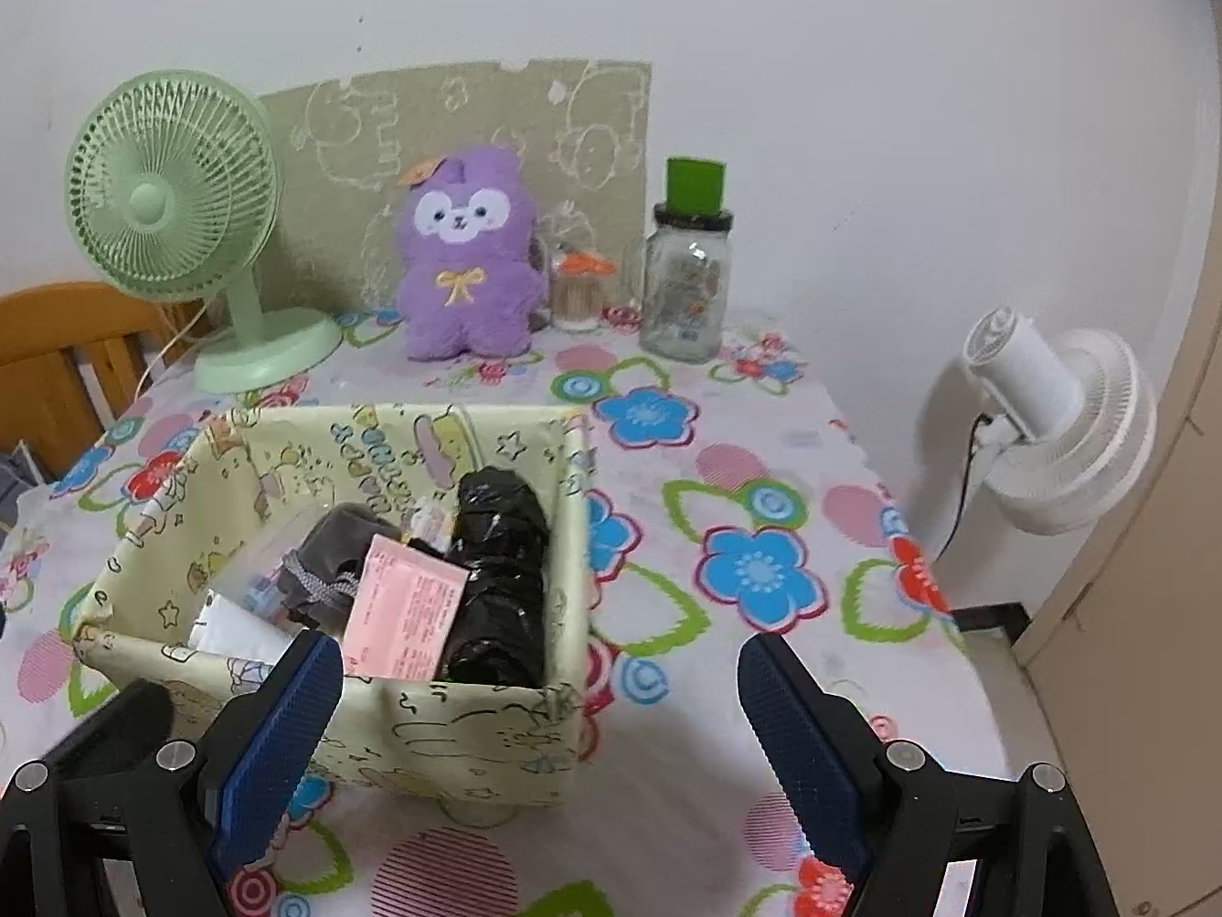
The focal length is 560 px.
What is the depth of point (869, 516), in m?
0.34
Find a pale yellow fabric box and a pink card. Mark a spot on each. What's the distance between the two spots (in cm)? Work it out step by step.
Pale yellow fabric box: at (450, 728), depth ≈ 15.4 cm
Pink card: at (406, 613), depth ≈ 20.6 cm
Offset in the image plane ≈ 3.4 cm
Depth offset = 20.6 - 15.4 = 5.2 cm
Total distance = √(offset in the image plane² + depth offset²) = √(3.4² + 5.2²) = 6.2 cm
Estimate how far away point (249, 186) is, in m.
0.36
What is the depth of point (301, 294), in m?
0.62
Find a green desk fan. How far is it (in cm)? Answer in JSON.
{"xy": [172, 206], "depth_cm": 33.9}
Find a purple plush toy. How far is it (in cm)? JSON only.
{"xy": [467, 263], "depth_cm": 48.1}
